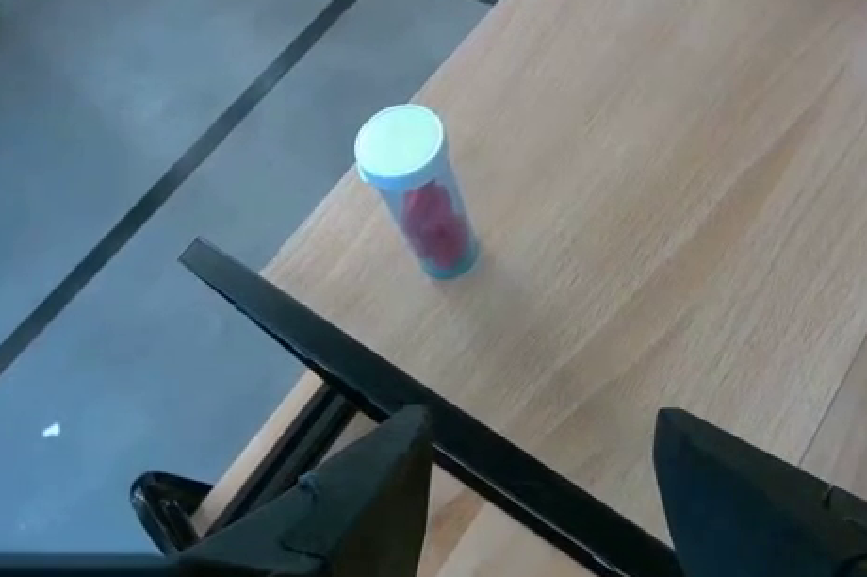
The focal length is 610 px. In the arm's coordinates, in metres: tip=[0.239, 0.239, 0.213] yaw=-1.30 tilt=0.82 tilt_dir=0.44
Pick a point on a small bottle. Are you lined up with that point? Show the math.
Small bottle: pixel (402, 153)
Going straight down, the gripper lands at: (576, 492)
Offset right in the image ≈ -0.040 m
Offset up in the image ≈ 0.087 m
Image right, in the arm's axes = (cos(yaw), sin(yaw)) = (cos(-1.30), sin(-1.30)) = (0.267, -0.964)
Image up, in the arm's axes = (-sin(yaw), cos(yaw)) = (0.964, 0.267)
Move = offset right * image right + offset up * image up = -0.040 * (0.267, -0.964) + 0.087 * (0.964, 0.267) = (0.073, 0.062) m
Target = tip + move = (0.239, 0.239) + (0.073, 0.062) = (0.312, 0.301) m
Length of the move = sqrt(0.073^2 + 0.062^2) = 0.096 m
Lined up (within 0.02 m)? 0.096 >= 0.02, so no
